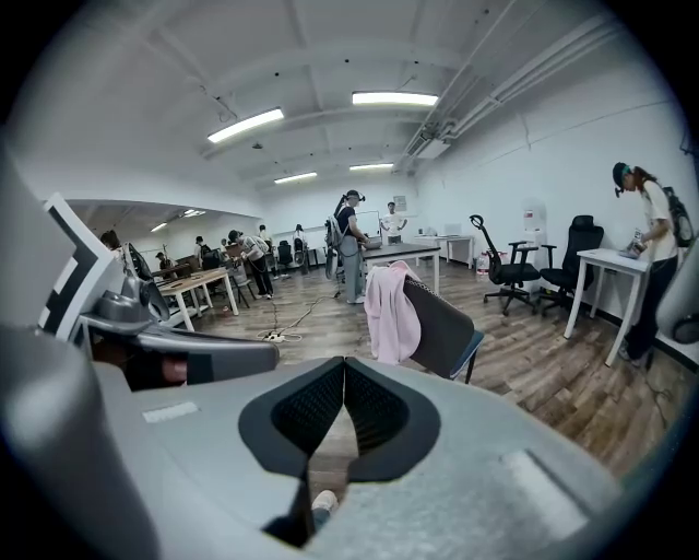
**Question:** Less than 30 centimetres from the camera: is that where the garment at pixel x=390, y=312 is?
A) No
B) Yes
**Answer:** A) No

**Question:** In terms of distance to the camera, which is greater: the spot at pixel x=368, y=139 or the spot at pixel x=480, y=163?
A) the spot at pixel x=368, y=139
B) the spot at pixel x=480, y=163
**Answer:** A) the spot at pixel x=368, y=139

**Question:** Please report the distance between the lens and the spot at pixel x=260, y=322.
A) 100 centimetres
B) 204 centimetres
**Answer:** B) 204 centimetres

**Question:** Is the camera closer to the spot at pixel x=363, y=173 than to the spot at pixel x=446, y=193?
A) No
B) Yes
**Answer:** A) No

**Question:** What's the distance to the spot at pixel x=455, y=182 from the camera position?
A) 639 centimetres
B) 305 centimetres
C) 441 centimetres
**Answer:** B) 305 centimetres

